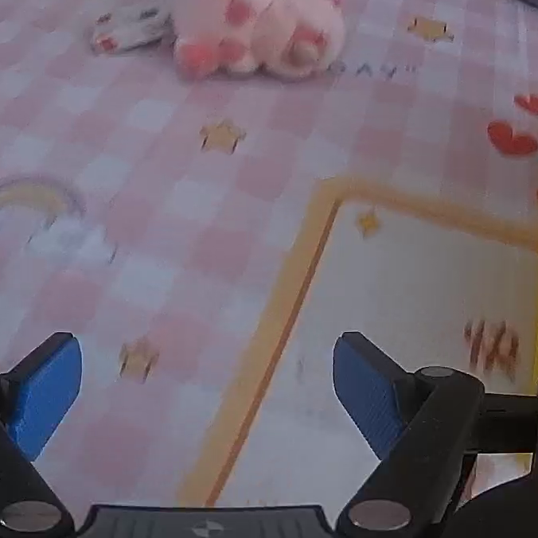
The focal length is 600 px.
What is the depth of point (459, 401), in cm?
8.0
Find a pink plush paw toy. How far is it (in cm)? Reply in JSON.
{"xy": [243, 15], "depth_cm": 33.0}
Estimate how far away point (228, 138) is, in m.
0.33
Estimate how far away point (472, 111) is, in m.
0.34
